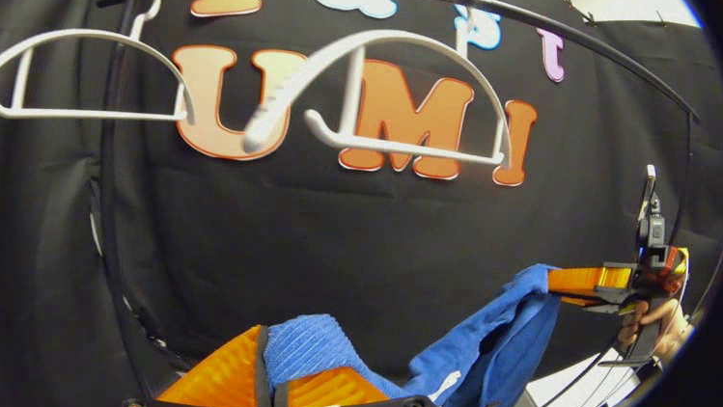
Find the depth of pixel column 375, row 243.
A) 2441 mm B) 1460 mm C) 873 mm
Answer: C)
Find the depth of the black cloth wall @ column 276, row 232.
A) 3743 mm B) 793 mm C) 1723 mm D) 365 mm
Answer: B)
Find the depth of pixel column 440, row 299.
A) 3643 mm B) 1900 mm C) 991 mm
Answer: C)
Find the depth of pixel column 156, row 197.
A) 1522 mm B) 708 mm C) 329 mm D) 3273 mm
Answer: B)
Find the depth of pixel column 487, row 116.
A) 257 mm B) 868 mm C) 472 mm D) 140 mm
Answer: B)
Find the depth of pixel column 200, row 156.
A) 692 mm B) 403 mm C) 1186 mm
Answer: A)
